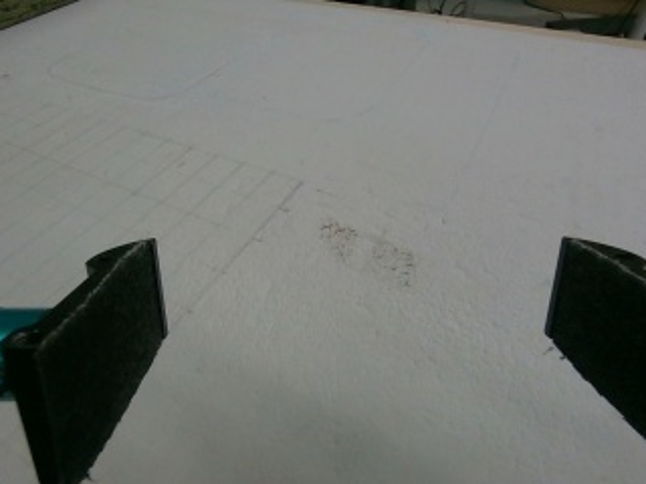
- does the point at x=138, y=95 sit closer to the lens than the point at x=604, y=170 does
= No.
- Taking depth into account, what's the distance between the point at x=604, y=170 and the point at x=138, y=95 (cm)? No need to be exact. Digits only.
= 30
- Find the distance between the point at x=287, y=158 and the camera. Report lengths in cm. No need to be exact. Digits only.
= 25
